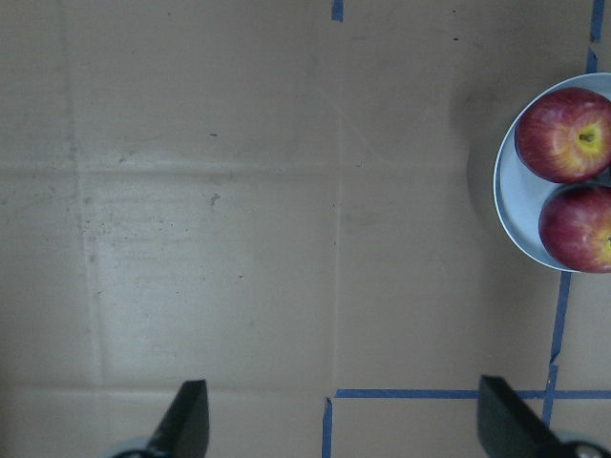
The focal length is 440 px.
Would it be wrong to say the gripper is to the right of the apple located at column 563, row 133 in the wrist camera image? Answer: Yes.
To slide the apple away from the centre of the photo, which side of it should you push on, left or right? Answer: Left.
